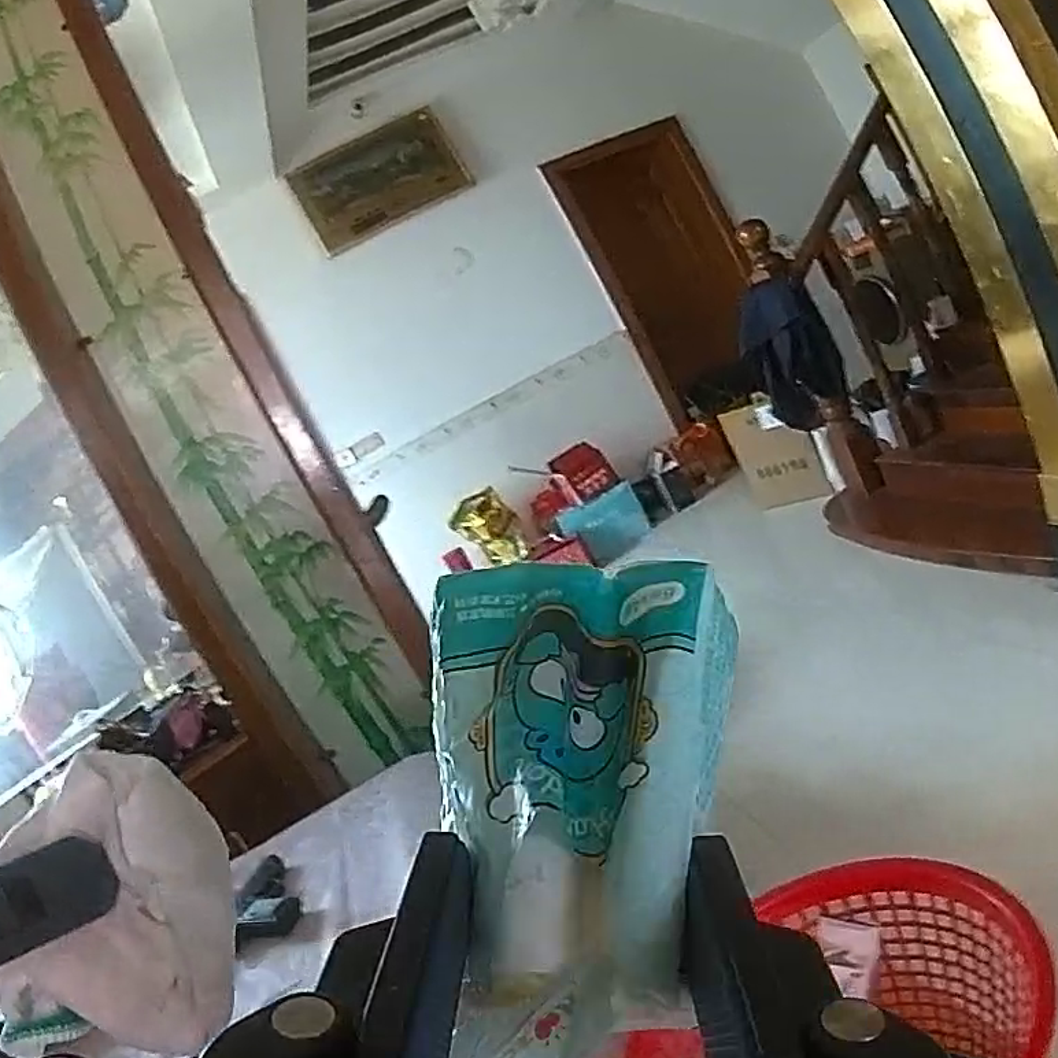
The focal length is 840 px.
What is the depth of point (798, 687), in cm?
227.8
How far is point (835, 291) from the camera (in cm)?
284.5
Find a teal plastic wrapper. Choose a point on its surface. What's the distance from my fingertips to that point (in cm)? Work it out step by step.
Where the fingertips would meet: at (573, 869), depth ≈ 12.9 cm
Teal plastic wrapper: at (579, 690), depth ≈ 11.0 cm
Ahead = object depth - fingertip depth = 11.0 - 12.9 = -1.9 cm
Right of the fingertips ≈ 0.1 cm
Down from the fingertips ≈ -3.0 cm
Distance = √(ahead² + right² + down²) = √((-1.9)² + 0.1² + (-3.0)²) = 3.6 cm
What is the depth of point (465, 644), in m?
0.114
